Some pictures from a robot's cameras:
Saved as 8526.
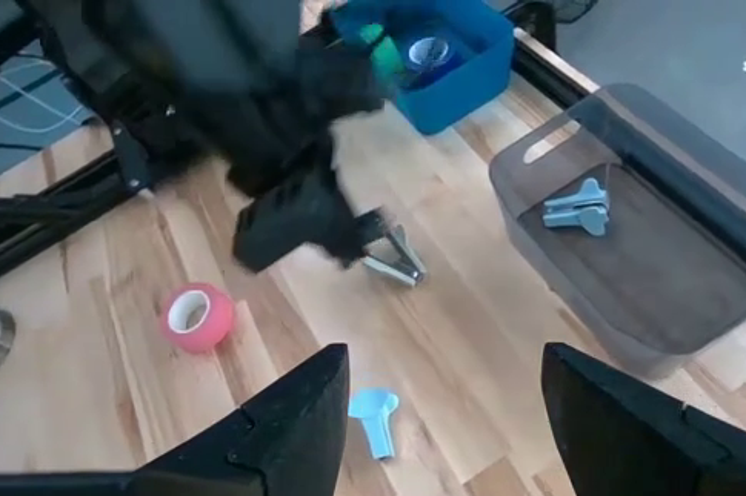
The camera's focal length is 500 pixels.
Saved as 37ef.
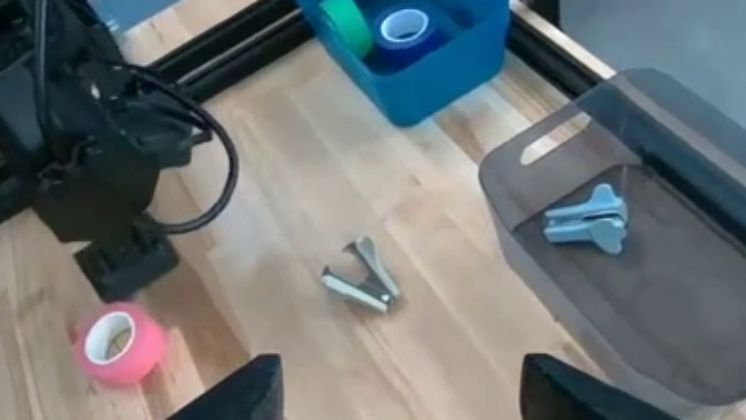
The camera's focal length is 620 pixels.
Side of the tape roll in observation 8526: left.
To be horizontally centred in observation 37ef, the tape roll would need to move right.
